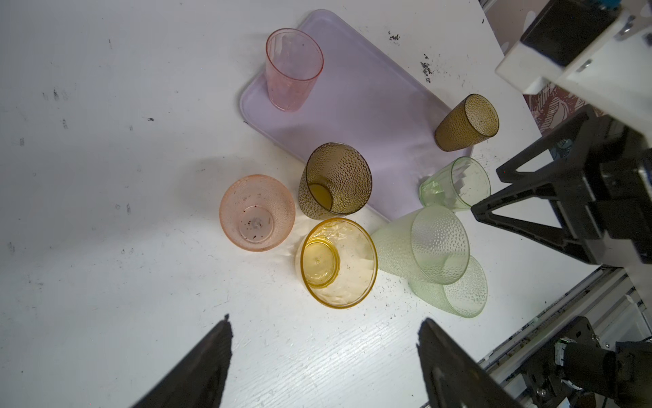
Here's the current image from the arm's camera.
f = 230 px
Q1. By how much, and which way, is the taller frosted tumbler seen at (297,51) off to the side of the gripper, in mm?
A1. I need to move sideways to line up with the taller frosted tumbler seen at (297,51), and the move is 33 mm to the left.

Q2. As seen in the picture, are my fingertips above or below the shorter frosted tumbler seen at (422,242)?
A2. The fingertips appear below the shorter frosted tumbler seen at (422,242) in the picture.

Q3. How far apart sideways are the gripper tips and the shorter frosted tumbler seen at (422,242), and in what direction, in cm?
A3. To line the gripper up with the shorter frosted tumbler seen at (422,242), it needs to move 10.4 cm to the right.

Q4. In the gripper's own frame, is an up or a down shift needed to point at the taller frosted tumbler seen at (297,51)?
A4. For pointing at the taller frosted tumbler seen at (297,51), the required vertical shift in the tool frame is up.

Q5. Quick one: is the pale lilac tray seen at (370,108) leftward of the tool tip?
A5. no

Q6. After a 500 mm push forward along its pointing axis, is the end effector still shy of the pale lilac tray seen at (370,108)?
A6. no

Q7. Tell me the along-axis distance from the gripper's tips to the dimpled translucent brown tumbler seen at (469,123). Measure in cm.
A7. The fingertips would come level with the dimpled translucent brown tumbler seen at (469,123) after a forward move of 30.4 cm.

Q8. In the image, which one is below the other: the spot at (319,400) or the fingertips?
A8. The spot at (319,400) appears below the fingertips in the image.

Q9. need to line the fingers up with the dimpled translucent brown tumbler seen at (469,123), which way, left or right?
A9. To line up with the dimpled translucent brown tumbler seen at (469,123), the gripper must shift right.

